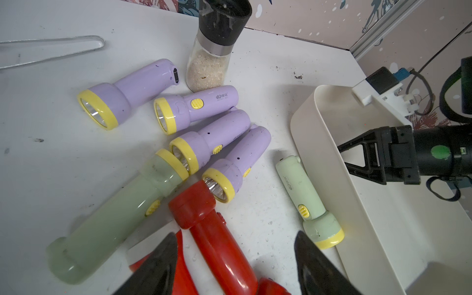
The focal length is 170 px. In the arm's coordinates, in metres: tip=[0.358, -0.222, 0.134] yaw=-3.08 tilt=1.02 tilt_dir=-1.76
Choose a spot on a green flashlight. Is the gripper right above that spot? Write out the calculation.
Green flashlight: at (322, 226)
Going straight down, the gripper lands at: (202, 239)
Error right in the picture: about 0.155 m
Error up in the picture: about 0.013 m
Picture right, in the arm's axes = (cos(yaw), sin(yaw)) = (cos(-3.08), sin(-3.08)) = (-0.998, -0.062)
Picture up, in the arm's axes = (-sin(yaw), cos(yaw)) = (0.062, -0.998)
Move = error right * picture right + error up * picture up = 0.155 * (-0.998, -0.062) + 0.013 * (0.062, -0.998) = (-0.154, -0.023) m
Goal = tip + move = (0.358, -0.222) + (-0.154, -0.023) = (0.204, -0.245) m
Length of the move = sqrt((-0.154)^2 + (-0.023)^2) = 0.156 m
Lined up (within 0.02 m)? 0.156 >= 0.02, so no
